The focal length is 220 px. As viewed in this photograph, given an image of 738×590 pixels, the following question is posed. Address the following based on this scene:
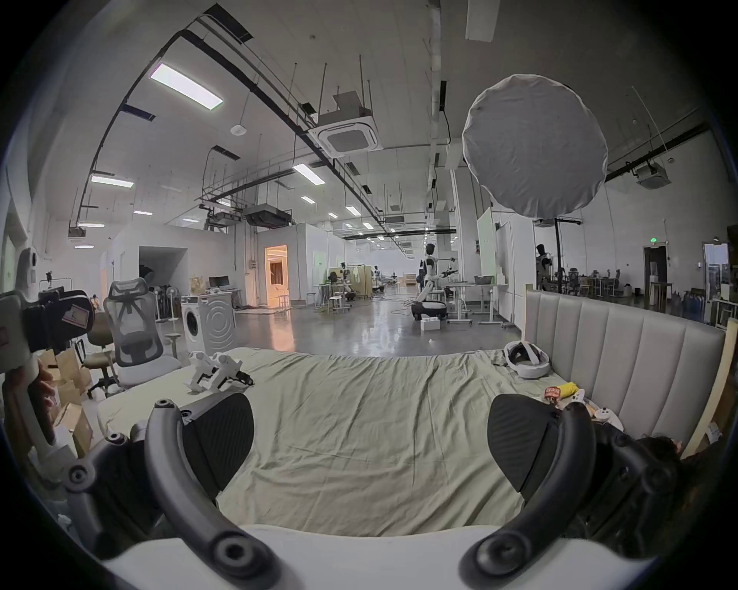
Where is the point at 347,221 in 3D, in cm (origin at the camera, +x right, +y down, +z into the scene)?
(-82.0, -285.5, 803.5)

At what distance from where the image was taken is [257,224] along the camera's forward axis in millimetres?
6886

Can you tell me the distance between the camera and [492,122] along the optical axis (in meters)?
0.757

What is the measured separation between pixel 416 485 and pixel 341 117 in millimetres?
3850

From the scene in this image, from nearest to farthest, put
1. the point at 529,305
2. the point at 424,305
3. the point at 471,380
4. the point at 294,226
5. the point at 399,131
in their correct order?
the point at 471,380 → the point at 529,305 → the point at 424,305 → the point at 399,131 → the point at 294,226

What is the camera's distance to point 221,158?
5.003 m

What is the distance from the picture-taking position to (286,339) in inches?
141.62

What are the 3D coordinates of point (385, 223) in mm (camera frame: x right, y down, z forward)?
(598, -2672, 7788)

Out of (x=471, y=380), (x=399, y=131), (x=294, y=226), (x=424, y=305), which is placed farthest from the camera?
(x=294, y=226)

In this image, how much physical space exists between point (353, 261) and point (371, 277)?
1047 millimetres

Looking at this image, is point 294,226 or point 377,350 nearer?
point 377,350

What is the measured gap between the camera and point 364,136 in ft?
9.695

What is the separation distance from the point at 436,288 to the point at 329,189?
518.8 centimetres

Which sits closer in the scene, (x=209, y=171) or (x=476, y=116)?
(x=476, y=116)

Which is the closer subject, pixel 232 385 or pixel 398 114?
pixel 232 385

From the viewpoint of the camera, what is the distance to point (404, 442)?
1.707ft

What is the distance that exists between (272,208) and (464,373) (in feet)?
24.576

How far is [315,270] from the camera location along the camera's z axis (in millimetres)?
7673

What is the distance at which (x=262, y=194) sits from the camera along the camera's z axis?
21.708 feet

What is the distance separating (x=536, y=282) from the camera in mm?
2194

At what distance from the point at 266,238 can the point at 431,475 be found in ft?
28.319

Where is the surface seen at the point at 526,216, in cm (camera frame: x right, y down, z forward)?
(95.0, -47.5, 104.2)

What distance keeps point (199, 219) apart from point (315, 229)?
4492mm
